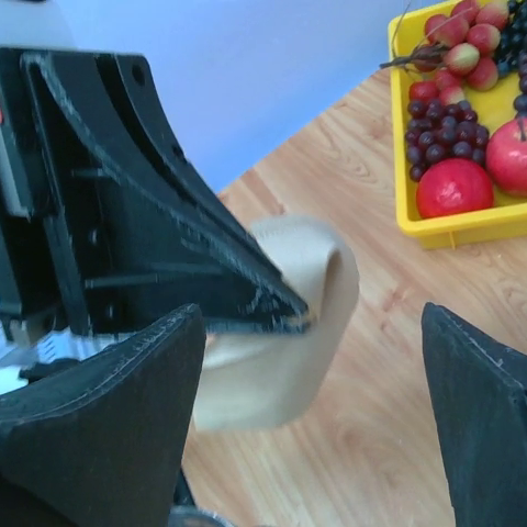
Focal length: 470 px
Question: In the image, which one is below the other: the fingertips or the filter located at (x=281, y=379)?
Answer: the filter located at (x=281, y=379)

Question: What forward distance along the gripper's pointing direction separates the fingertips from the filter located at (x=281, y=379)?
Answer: 0.7cm

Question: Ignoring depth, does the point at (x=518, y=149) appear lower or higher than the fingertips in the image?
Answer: higher

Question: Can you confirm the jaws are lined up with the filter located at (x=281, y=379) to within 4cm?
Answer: no

